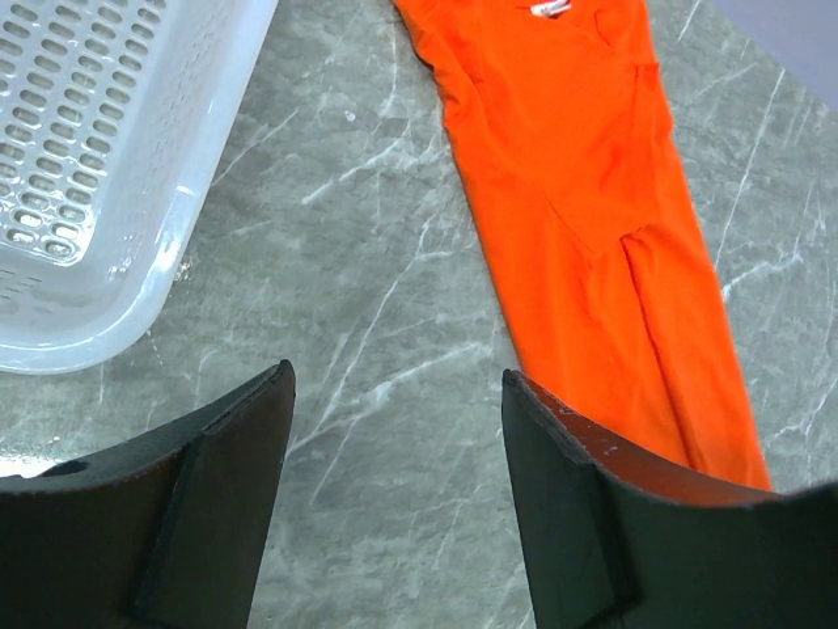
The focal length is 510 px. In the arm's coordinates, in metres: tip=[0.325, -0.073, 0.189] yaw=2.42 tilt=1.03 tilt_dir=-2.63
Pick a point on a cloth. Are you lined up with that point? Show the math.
Cloth: at (559, 121)
Going straight down, the gripper lands at: (265, 362)
Offset right in the picture ≈ 0.213 m
Offset up in the picture ≈ 0.188 m
Picture right, in the arm's axes = (cos(yaw), sin(yaw)) = (cos(2.42), sin(2.42)) = (-0.751, 0.661)
Picture up, in the arm's axes = (-sin(yaw), cos(yaw)) = (-0.661, -0.751)
Move = offset right * picture right + offset up * picture up = 0.213 * (-0.751, 0.661) + 0.188 * (-0.661, -0.751) = (-0.284, 0.000) m
New position = tip + move = (0.325, -0.073) + (-0.284, 0.000) = (0.041, -0.073) m
Length of the move = sqrt((-0.284)^2 + 0.000^2) = 0.284 m
Lined up (within 0.02 m)? 0.284 >= 0.02, so no
